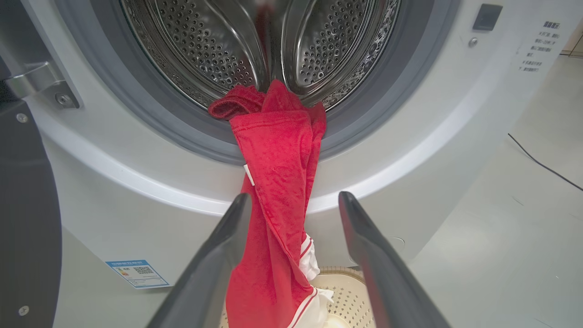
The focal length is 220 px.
> distance from camera to the spot at pixel (500,303)?
A: 16.3 cm B: 10.3 cm C: 25.7 cm D: 40.4 cm
D
> When you look at this photo, can you tell me which of the two, the spot at pixel (304,207) or the spot at pixel (416,57), is positioned farther away from the camera that took it?
A: the spot at pixel (304,207) B: the spot at pixel (416,57)
A
> If you measured from the camera, would the spot at pixel (91,262) or the spot at pixel (69,46) be closer?
A: the spot at pixel (91,262) B: the spot at pixel (69,46)
B
> please estimate depth for the spot at pixel (489,98)
A: 94.2 cm B: 20.6 cm C: 44.1 cm
B
